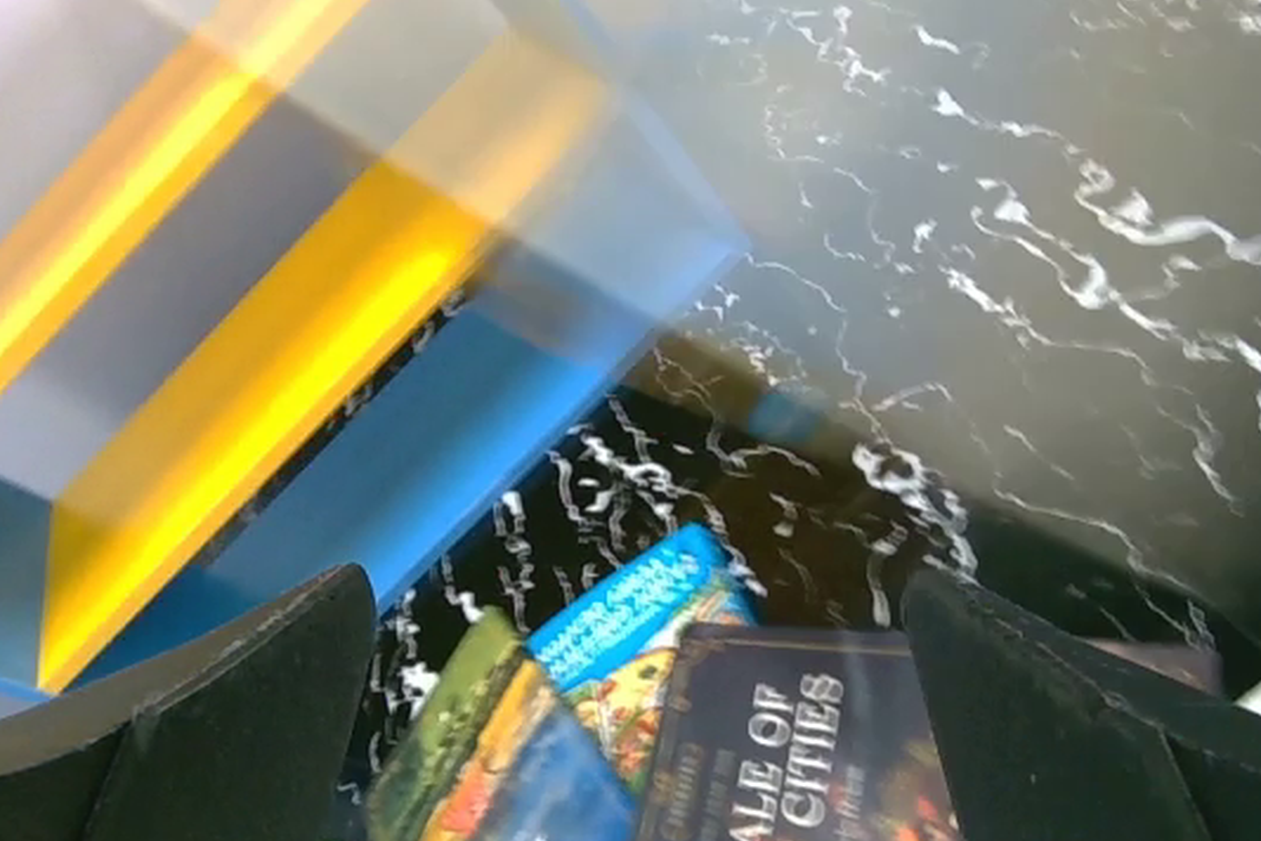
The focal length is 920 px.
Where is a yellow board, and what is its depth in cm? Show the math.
Location: (404, 235)
Edges: (45, 601), (573, 66)
Size in the image = sqrt((573 - 45)^2 + (601 - 66)^2) = 752 px
Physical size: about 48.3 cm
Depth = focal length * physical size / size in the image = 920 * 48.3 / 752 = 59.1 cm
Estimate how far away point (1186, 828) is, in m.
0.078
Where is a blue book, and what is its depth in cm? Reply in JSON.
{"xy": [494, 802], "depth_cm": 45.9}
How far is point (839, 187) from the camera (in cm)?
57.8
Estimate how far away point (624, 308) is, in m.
0.623
